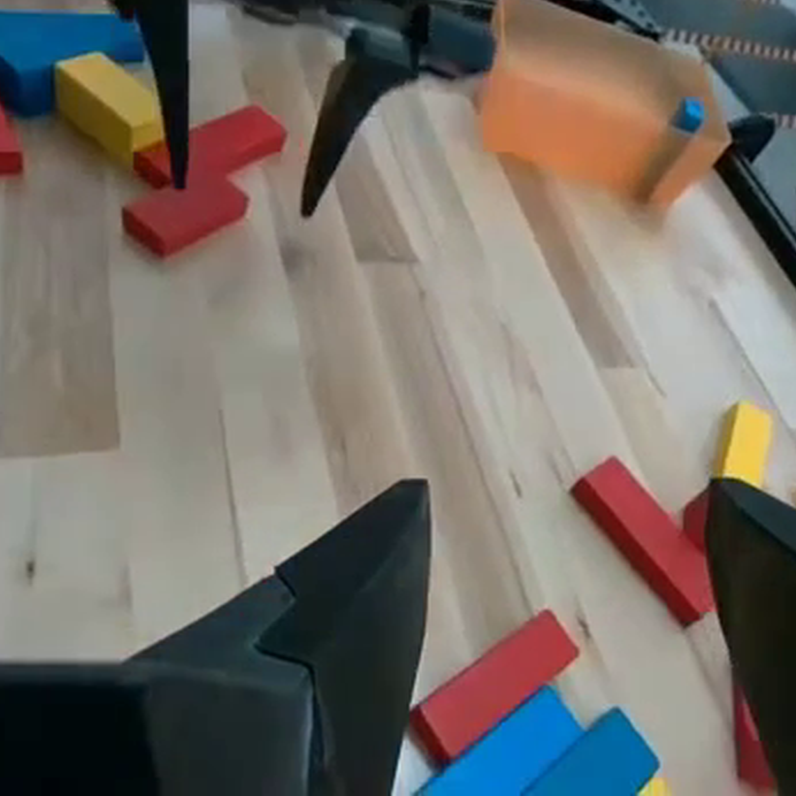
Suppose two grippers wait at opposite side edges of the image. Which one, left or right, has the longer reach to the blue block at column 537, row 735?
Left
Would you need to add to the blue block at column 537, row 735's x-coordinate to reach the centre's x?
No
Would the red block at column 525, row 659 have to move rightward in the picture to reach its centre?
No
